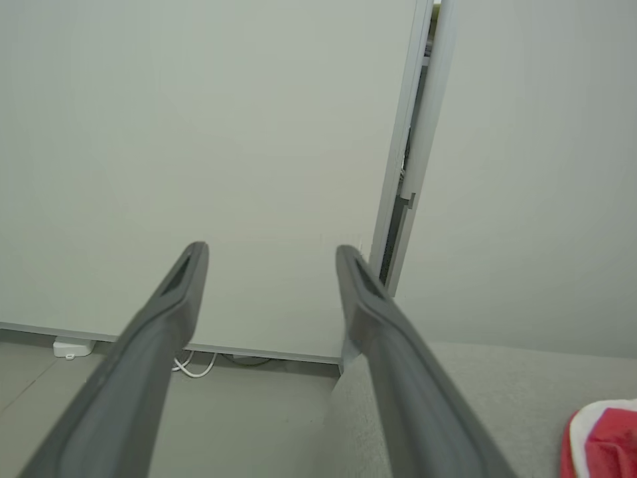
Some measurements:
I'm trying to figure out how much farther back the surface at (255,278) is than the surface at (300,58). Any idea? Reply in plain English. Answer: Approximately 14.7 cm.
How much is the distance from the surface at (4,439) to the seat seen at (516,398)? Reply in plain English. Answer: They're about 87.7 cm apart.
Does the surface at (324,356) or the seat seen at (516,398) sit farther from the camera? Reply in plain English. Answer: I'd go with the surface at (324,356).
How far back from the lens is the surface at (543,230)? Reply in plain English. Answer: Roughly 74.2 cm from the viewpoint.
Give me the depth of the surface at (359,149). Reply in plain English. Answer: Maybe 65.6 cm.
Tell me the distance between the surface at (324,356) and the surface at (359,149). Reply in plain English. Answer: The distance is about 50.6 cm.
